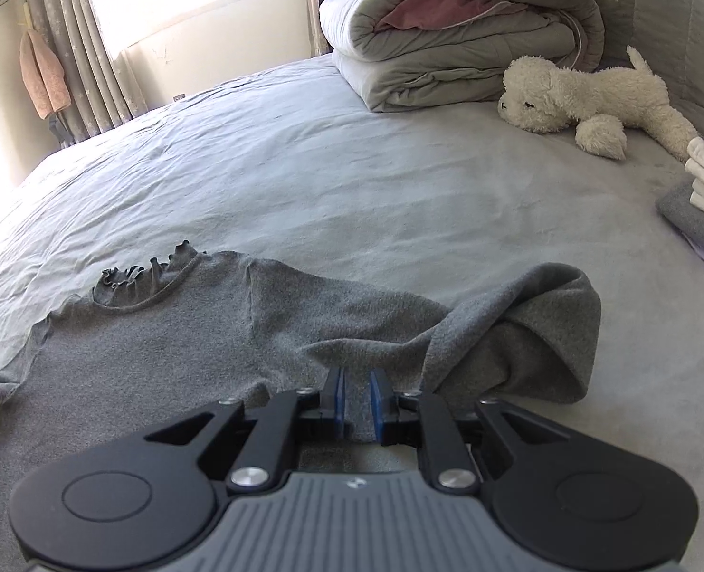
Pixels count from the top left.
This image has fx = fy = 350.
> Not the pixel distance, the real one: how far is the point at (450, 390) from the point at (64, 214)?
81.7 cm
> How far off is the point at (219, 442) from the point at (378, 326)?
16.9 cm
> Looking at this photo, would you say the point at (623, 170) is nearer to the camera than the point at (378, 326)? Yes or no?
No
